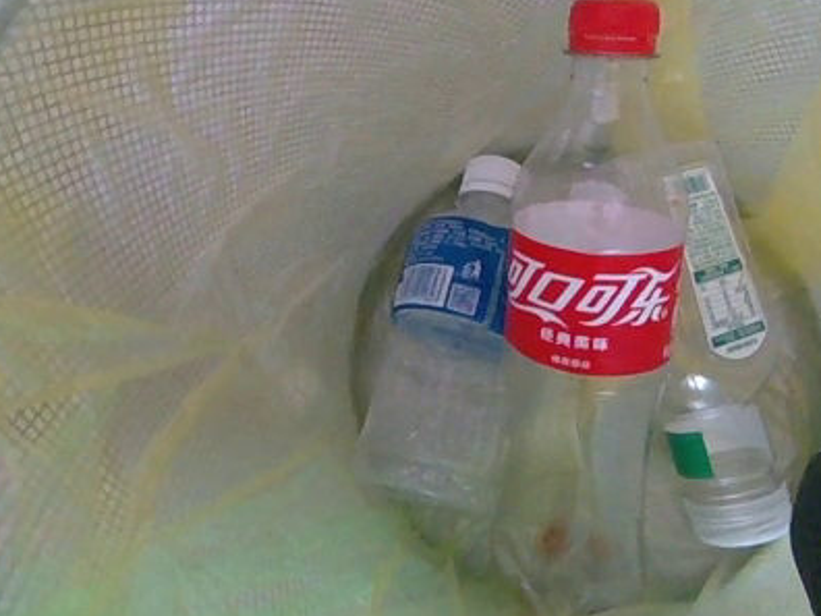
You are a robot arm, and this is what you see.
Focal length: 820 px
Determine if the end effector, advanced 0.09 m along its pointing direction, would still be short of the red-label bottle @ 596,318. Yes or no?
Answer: yes
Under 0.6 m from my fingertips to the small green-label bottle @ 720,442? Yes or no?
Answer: yes
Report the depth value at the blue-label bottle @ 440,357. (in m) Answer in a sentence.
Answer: The camera's distance to the blue-label bottle @ 440,357 comes out to 0.355 m.
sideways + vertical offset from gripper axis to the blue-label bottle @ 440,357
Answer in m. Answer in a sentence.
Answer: To line the gripper up with the blue-label bottle @ 440,357 in its own frame, it should move 0.025 m right and 0.148 m down.
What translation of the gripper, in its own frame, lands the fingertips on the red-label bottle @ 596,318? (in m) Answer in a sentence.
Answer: The TCP reaches the red-label bottle @ 596,318 after a tool-frame translation of 0.072 m right, 0.088 m down and 0.162 m forward.
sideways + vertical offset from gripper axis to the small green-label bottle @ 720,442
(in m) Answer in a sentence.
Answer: The in-plane displacement from the gripper axis to the small green-label bottle @ 720,442 amounts to 0.137 m right and 0.165 m down.
